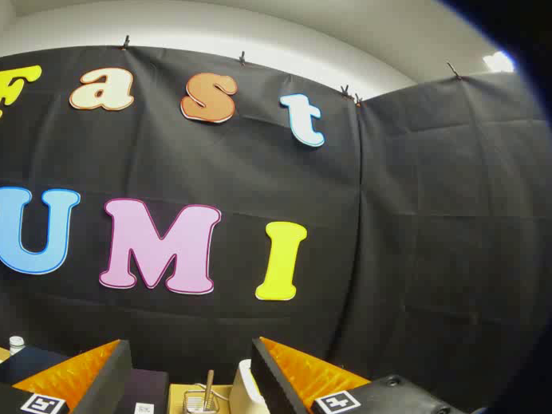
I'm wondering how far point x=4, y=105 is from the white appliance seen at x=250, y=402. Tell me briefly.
About 51.0 in, straight-line.

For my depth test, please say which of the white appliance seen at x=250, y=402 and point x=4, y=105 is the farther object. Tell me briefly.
point x=4, y=105

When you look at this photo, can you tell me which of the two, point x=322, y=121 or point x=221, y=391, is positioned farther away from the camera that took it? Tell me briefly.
Looks like point x=322, y=121.

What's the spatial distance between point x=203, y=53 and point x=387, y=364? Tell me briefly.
I'd say 63.2 in.

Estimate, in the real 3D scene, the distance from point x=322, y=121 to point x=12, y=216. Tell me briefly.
Somewhere around 49.0 in.

